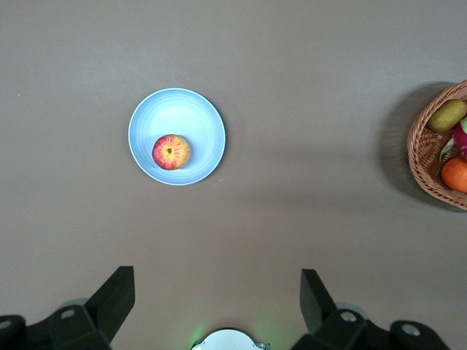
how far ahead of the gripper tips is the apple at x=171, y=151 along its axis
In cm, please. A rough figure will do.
39 centimeters
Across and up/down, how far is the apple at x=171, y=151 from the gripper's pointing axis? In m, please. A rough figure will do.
Left 0.12 meters; up 0.08 meters
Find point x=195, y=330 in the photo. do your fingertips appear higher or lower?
Higher
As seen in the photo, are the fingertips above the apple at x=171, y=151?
No
